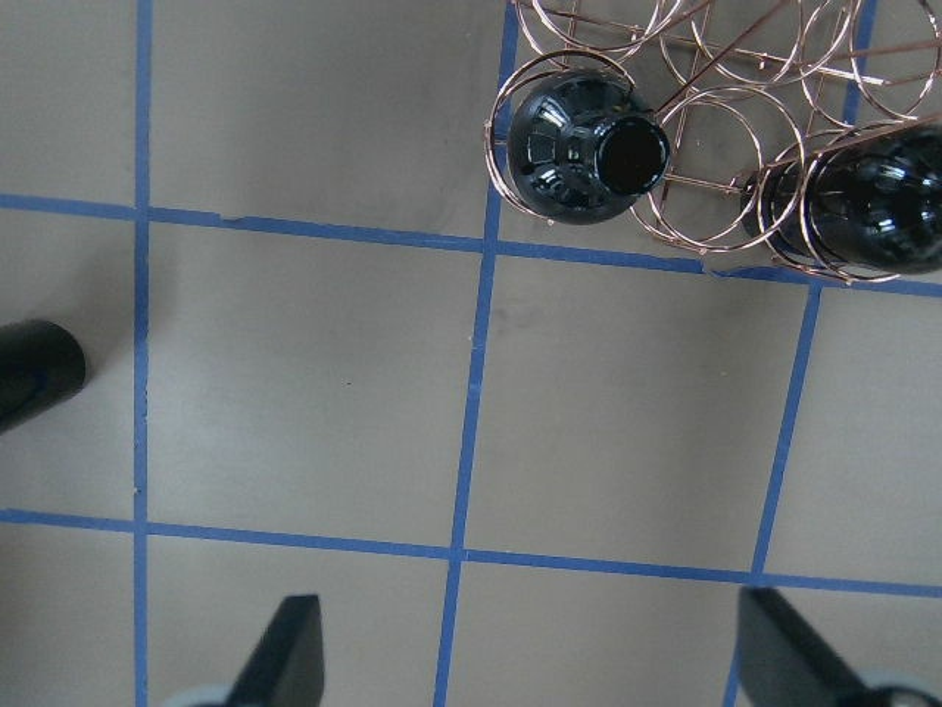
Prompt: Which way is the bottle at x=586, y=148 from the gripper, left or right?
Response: Right

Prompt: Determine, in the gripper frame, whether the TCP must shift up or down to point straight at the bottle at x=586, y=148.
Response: Up

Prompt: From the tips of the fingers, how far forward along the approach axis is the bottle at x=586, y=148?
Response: 0.093 meters

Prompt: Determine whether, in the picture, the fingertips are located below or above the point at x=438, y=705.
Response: Above

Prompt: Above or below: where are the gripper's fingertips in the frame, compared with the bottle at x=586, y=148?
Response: Below

